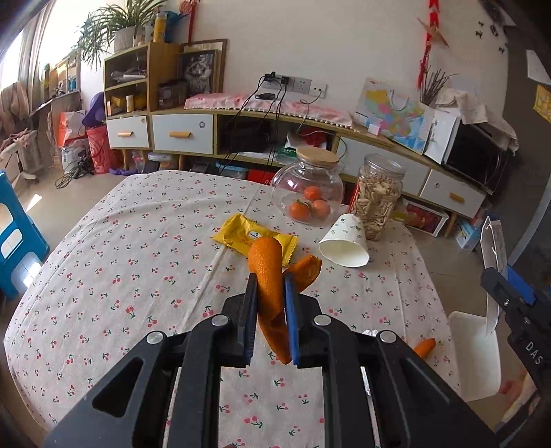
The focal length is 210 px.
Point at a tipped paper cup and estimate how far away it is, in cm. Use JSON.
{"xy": [344, 241], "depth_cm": 30.9}
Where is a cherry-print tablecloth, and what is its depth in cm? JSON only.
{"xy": [137, 258], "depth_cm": 28.9}
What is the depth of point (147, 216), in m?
0.37
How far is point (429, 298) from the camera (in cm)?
29.3
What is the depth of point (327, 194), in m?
0.39
